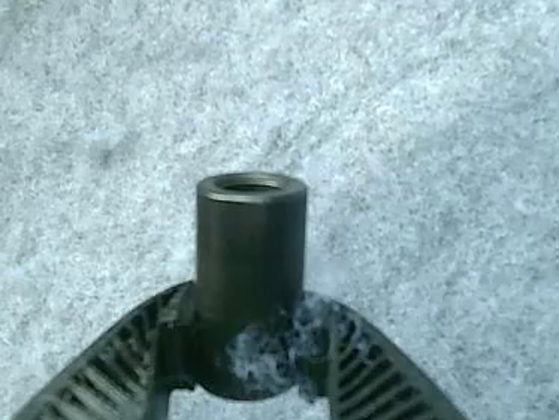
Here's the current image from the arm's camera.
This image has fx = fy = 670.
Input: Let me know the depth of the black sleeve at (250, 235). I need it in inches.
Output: 4.2 in
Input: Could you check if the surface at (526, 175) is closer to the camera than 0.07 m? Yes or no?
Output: no
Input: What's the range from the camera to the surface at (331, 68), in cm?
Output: 18.7 cm
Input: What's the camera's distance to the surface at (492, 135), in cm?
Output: 16.9 cm
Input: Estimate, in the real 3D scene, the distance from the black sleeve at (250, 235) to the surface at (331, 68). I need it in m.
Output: 0.094 m
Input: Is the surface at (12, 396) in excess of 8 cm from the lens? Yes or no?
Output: yes
